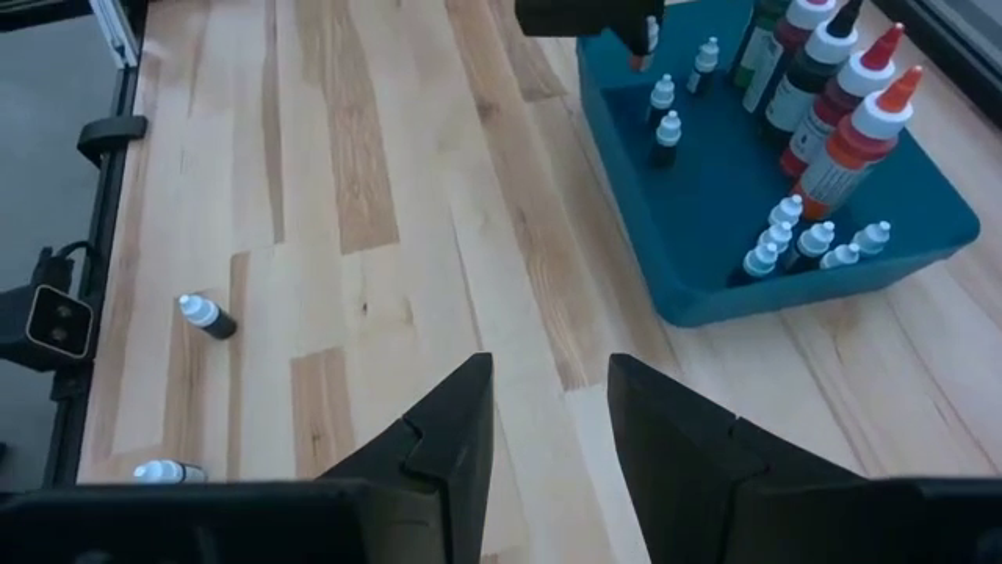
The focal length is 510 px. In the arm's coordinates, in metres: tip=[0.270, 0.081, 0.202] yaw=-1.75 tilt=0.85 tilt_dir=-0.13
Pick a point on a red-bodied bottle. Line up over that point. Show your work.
Red-bodied bottle: at (865, 77)
Where the gripper would land: (541, 489)
Error right in the picture ≈ 0.207 m
Error up in the picture ≈ 0.227 m
Picture right, in the arm's axes = (cos(yaw), sin(yaw)) = (cos(-1.75), sin(-1.75)) = (-0.178, -0.984)
Picture up, in the arm's axes = (-sin(yaw), cos(yaw)) = (0.984, -0.178)
Move = error right × picture right + error up × picture up = 0.207 × (-0.178, -0.984) + 0.227 × (0.984, -0.178) = (0.187, -0.244) m
New position = tip + move = (0.270, 0.081) + (0.187, -0.244) = (0.457, -0.163) m
Length of the move = √(0.187² + (-0.244)²) = 0.307 m
Lined up before moving (within 0.02 m)? 0.307 ≥ 0.02, so no
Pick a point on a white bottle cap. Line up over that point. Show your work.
White bottle cap: at (199, 310)
Where the gripper would land: (541, 489)
Error right in the picture ≈ -0.224 m
Error up in the picture ≈ 0.107 m
Picture right, in the arm's axes = (cos(yaw), sin(yaw)) = (cos(-1.75), sin(-1.75)) = (-0.178, -0.984)
Picture up, in the arm's axes = (-sin(yaw), cos(yaw)) = (0.984, -0.178)
Move = error right × picture right + error up × picture up = -0.224 × (-0.178, -0.984) + 0.107 × (0.984, -0.178) = (0.145, 0.201) m
New position = tip + move = (0.270, 0.081) + (0.145, 0.201) = (0.415, 0.282) m
Length of the move = √(0.145² + 0.201²) = 0.248 m
Lined up before moving (within 0.02 m)? 0.248 ≥ 0.02, so no
